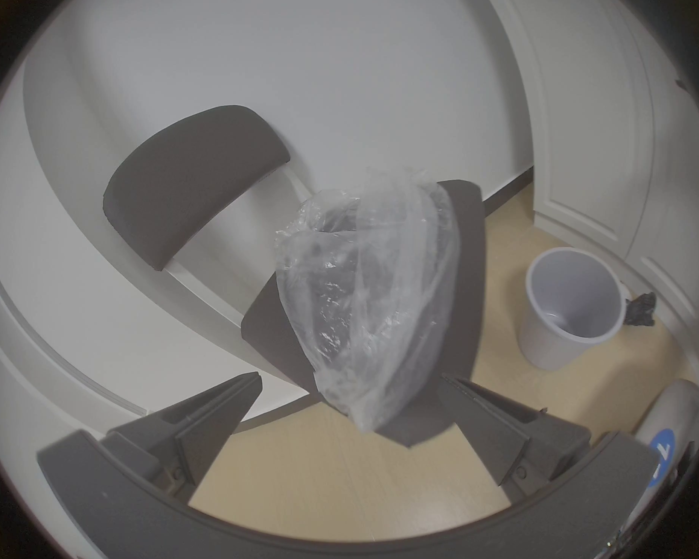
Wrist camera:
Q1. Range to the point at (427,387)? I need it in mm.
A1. 130mm

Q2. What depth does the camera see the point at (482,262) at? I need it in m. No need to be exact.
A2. 0.19m

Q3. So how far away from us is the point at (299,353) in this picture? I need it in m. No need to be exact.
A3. 0.21m

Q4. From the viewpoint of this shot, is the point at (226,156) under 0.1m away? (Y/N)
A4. N

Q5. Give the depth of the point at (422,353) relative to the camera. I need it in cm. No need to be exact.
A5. 14cm

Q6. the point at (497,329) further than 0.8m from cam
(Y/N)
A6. N

